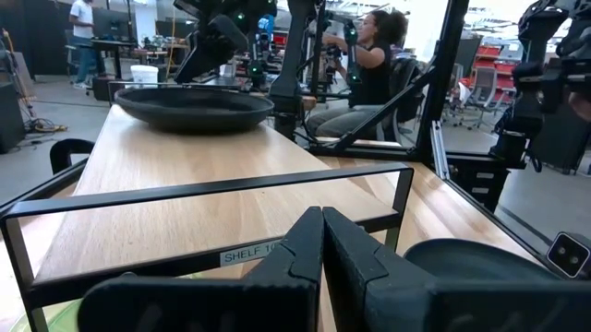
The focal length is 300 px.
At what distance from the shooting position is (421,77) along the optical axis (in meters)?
0.75

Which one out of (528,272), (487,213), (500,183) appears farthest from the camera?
(500,183)

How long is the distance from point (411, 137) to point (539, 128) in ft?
1.08

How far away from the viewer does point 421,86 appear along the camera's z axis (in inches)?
29.83

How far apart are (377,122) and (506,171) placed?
41.0 centimetres

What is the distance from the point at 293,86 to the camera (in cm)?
71.3

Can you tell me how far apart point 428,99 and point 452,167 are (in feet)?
0.71

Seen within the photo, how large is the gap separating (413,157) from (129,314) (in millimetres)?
866

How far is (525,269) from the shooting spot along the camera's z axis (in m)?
0.36

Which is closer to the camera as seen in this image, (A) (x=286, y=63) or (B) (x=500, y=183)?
(A) (x=286, y=63)

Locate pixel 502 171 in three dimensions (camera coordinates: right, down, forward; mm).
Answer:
(584, 8, 845)

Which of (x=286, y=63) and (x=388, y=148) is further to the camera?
(x=388, y=148)

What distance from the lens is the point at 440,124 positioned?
2.585ft

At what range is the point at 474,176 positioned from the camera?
0.85 meters

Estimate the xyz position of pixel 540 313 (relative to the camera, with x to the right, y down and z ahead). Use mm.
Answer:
(29, 17, 36)

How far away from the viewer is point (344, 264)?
7.3 cm

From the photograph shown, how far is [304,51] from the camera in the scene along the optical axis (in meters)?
0.73

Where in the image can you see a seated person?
(375, 64)
